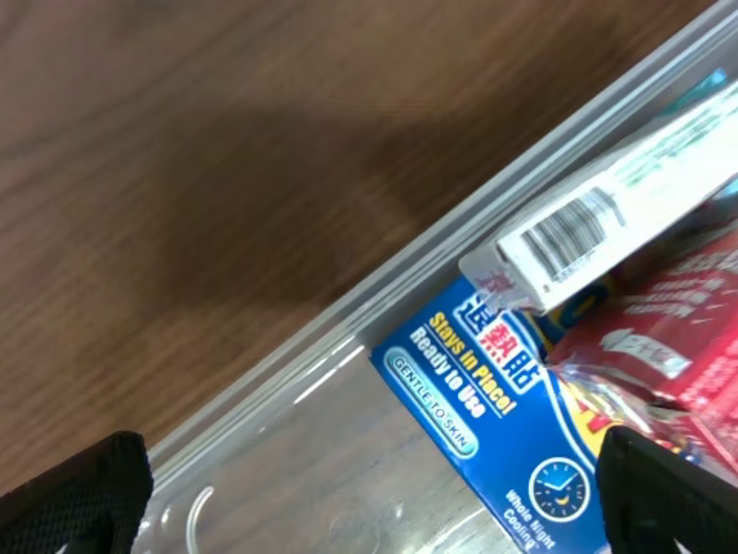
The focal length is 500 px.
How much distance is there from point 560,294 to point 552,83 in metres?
0.137

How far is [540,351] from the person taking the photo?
17.6 centimetres

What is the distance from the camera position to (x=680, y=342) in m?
0.117

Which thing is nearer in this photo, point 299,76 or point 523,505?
point 523,505

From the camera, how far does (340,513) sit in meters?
0.200

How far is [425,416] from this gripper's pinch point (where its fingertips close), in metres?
0.081

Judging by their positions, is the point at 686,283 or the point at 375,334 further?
the point at 375,334

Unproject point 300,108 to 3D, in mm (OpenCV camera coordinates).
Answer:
(-31, -76, 224)

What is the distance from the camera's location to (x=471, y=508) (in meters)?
0.199

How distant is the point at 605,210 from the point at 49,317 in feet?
0.715

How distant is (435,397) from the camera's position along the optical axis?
0.173 m

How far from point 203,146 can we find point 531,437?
0.179m

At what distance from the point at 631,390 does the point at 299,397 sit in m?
0.127

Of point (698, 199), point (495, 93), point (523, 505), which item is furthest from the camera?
point (495, 93)

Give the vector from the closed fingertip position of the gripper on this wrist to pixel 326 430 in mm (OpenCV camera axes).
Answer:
(-15, 29, 109)

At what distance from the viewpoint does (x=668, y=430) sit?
12.4 cm

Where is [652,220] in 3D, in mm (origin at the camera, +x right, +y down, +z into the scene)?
(74, -15, 131)

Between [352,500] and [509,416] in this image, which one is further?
[352,500]

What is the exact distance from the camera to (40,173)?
0.220 metres

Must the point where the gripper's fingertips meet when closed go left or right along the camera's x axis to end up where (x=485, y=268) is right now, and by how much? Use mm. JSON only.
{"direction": "right", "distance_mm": 37}

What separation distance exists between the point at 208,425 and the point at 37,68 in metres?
0.182

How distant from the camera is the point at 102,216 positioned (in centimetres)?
21.7

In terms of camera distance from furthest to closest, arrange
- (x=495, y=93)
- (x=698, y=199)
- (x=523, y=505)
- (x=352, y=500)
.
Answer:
(x=495, y=93) → (x=352, y=500) → (x=523, y=505) → (x=698, y=199)

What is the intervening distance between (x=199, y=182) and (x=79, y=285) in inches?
2.70

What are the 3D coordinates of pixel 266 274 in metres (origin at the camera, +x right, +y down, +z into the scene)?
(-0.044, -0.001, 0.213)

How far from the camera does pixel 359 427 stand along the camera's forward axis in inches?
8.04

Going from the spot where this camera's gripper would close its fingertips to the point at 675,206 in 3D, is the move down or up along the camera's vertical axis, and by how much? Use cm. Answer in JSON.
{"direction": "up", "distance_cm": 5.2}
